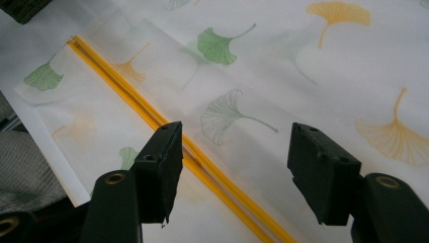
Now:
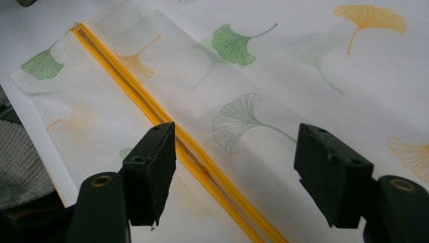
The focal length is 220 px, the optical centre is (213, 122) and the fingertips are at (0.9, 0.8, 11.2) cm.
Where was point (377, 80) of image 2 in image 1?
[346, 69]
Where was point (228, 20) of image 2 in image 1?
[210, 24]
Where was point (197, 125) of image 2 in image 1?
[187, 122]
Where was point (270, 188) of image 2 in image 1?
[254, 174]
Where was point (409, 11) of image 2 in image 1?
[373, 5]
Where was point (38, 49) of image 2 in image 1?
[39, 62]
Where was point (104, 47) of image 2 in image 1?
[99, 56]
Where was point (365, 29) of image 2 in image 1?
[335, 24]
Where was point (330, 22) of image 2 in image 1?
[303, 19]
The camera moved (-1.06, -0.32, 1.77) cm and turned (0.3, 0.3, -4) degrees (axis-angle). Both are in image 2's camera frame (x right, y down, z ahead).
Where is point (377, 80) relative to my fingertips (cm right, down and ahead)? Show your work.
Same point in image 1: (346, 69)
Lens distortion: small
Without the rotation = (346, 69) rotated by (-0.3, -0.3, 4) degrees = (348, 80)
Disparity in x = 348 - 377 = -29 px
Pixels from centre = 348 - 213 = 135 px
Depth = (focal length · move right - pixels from centre · move ahead) / disparity = (220 · (-1.06) - 135 · 1.77) / (-29) = (-233.2 - 238.95) / (-29) = -472.15 / (-29) = 16.3 cm
Right of the camera = (x - centre x) · depth / focal length = (377 - 213) · 16.3 / 220 = 12.2 cm
Down from the camera = (y - centre y) · depth / focal length = (80 - 122) · 16.3 / 220 = -3.1 cm
From the fingertips = (right, down, depth) - fingertips = (12.2, -3.1, 16.3) - (0.9, 0.8, 11.2) = (11.3, -3.9, 5.1) cm
Between the fingers? no
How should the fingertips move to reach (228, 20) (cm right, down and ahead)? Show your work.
Same point in image 1: (210, 24)
Lens distortion: small
Without the rotation = (210, 24) rotated by (-0.3, -0.3, 4) degrees = (216, 25)
Disparity in x = 216 - 228 = -12 px
Pixels from centre = 216 - 213 = 3 px
Depth = (focal length · move right - pixels from centre · move ahead) / disparity = (220 · (-1.06) - 3 · 1.77) / (-12) = (-233.2 - 5.31) / (-12) = -238.51 / (-12) = 19.9 cm
Right of the camera = (x - centre x) · depth / focal length = (228 - 213) · 19.9 / 220 = 1.4 cm
Down from the camera = (y - centre y) · depth / focal length = (20 - 122) · 19.9 / 220 = -9.2 cm
From the fingertips = (right, down, depth) - fingertips = (1.4, -9.2, 19.9) - (0.9, 0.8, 11.2) = (0.5, -10.0, 8.7) cm
Between the fingers? no
